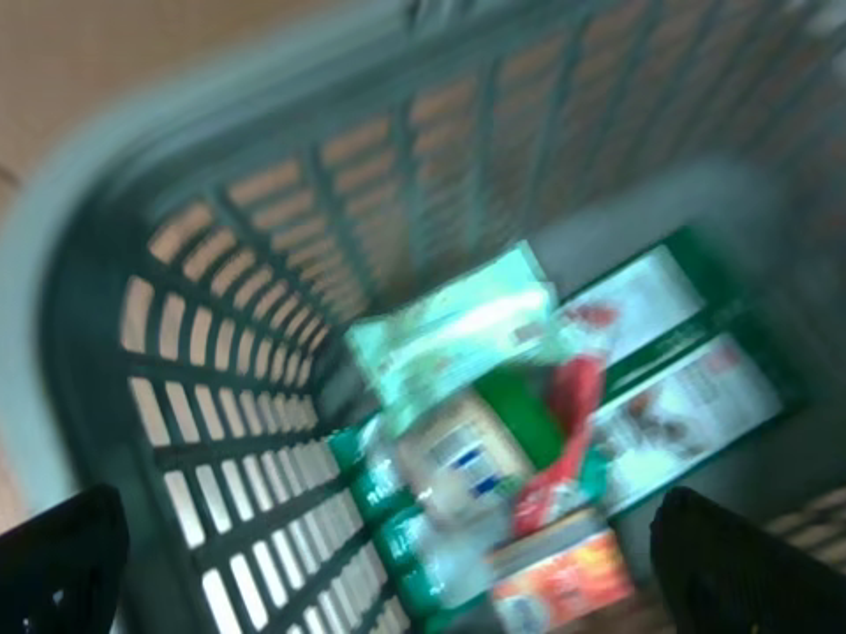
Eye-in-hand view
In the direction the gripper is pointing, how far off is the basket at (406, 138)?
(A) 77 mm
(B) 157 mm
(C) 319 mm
B
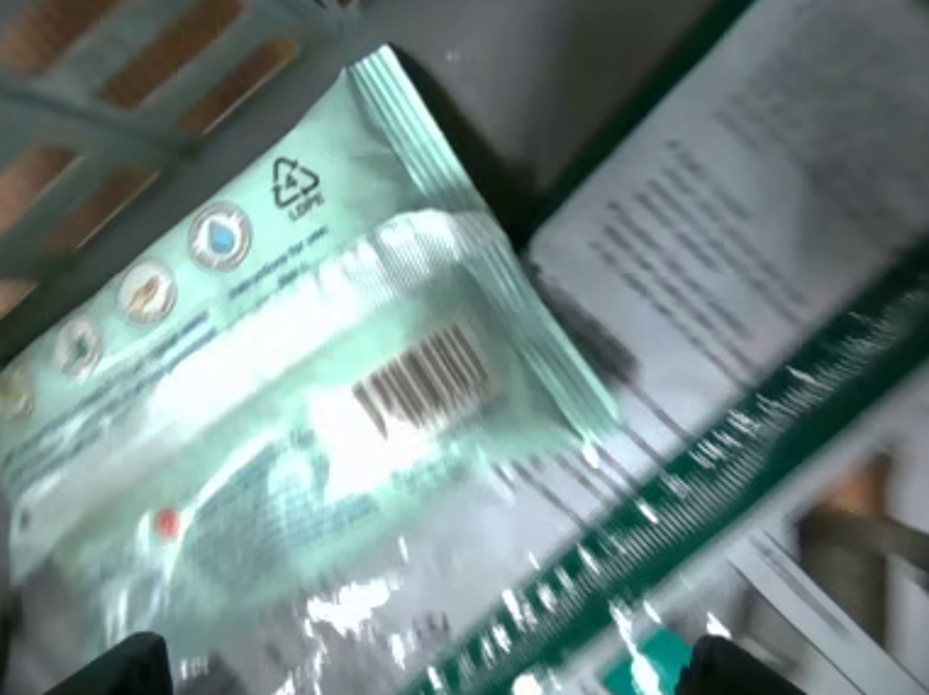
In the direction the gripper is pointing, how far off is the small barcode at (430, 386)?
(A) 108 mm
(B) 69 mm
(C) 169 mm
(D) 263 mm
B
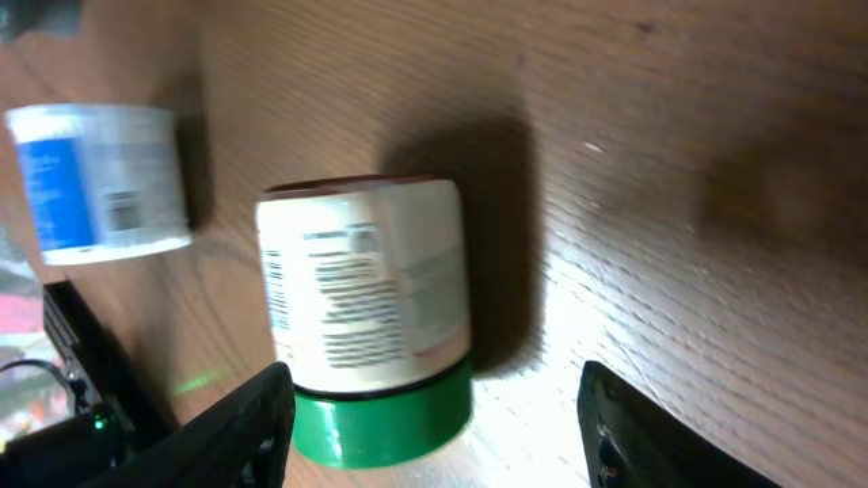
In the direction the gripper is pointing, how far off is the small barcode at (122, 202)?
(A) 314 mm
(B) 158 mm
B
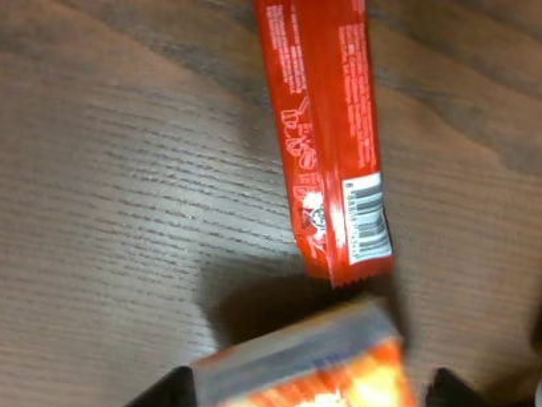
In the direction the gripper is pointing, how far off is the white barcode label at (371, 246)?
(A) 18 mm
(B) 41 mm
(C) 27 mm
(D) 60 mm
D
